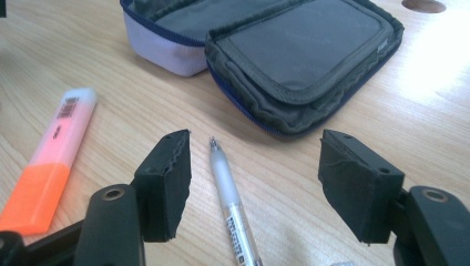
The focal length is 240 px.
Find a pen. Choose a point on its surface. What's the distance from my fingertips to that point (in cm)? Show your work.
Where the fingertips would meet: at (253, 146), depth ≈ 11.2 cm
Pen: at (238, 226), depth ≈ 12.7 cm
Forward = object depth - fingertip depth = 12.7 - 11.2 = 1.5 cm
Right of the fingertips ≈ -0.7 cm
Down from the fingertips ≈ 4.3 cm
Distance = sqrt(forward^2 + right^2 + down^2) = sqrt(1.5^2 + (-0.7)^2 + 4.3^2) = 4.6 cm
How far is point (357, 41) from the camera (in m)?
0.224
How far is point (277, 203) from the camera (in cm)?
14.4
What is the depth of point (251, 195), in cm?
14.8
